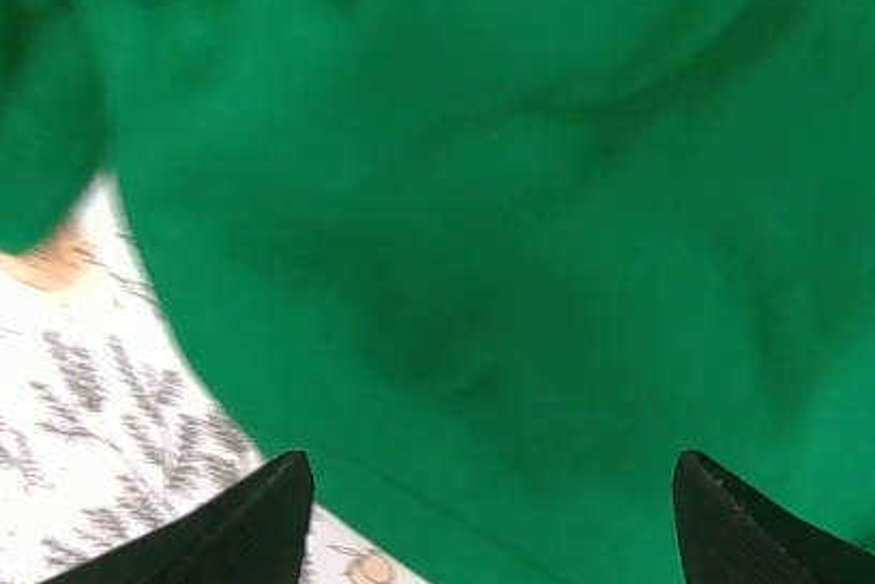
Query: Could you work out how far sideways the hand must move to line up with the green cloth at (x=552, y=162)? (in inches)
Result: 0.5 to the right
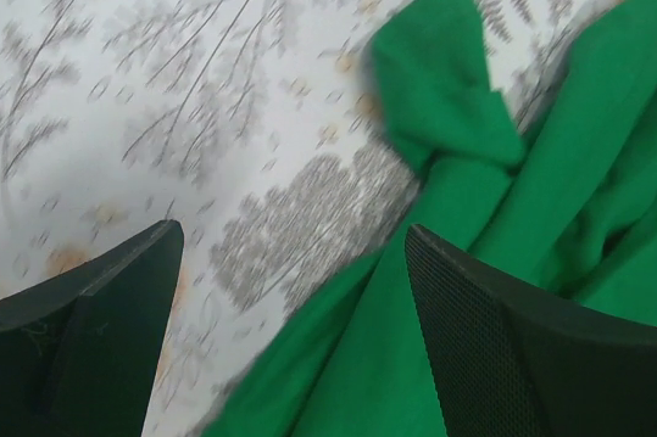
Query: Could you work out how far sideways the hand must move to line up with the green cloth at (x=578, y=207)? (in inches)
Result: 6.1 to the right
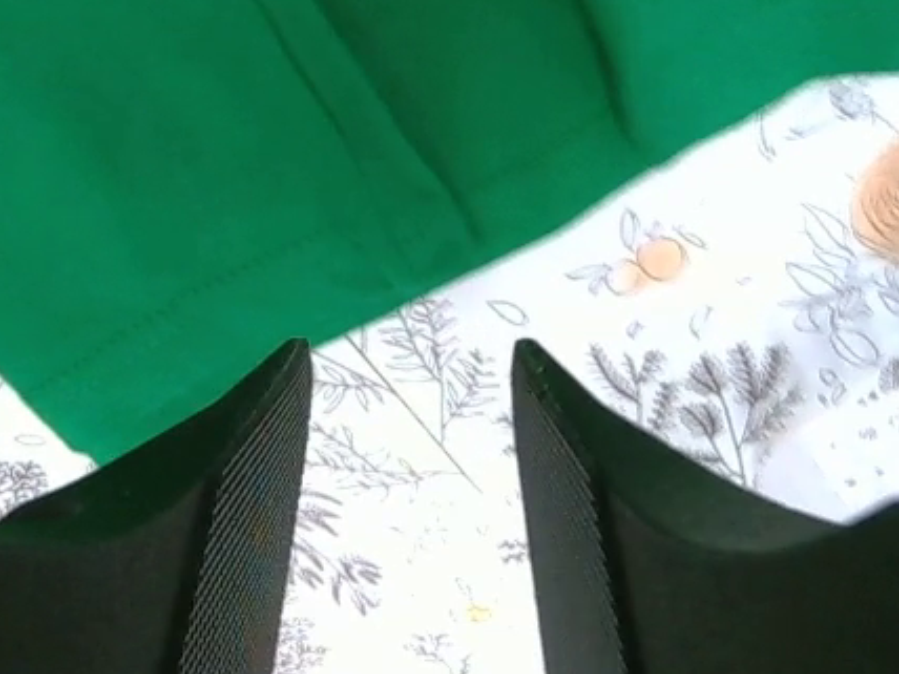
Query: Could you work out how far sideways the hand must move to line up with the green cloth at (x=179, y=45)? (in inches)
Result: 1.7 to the left
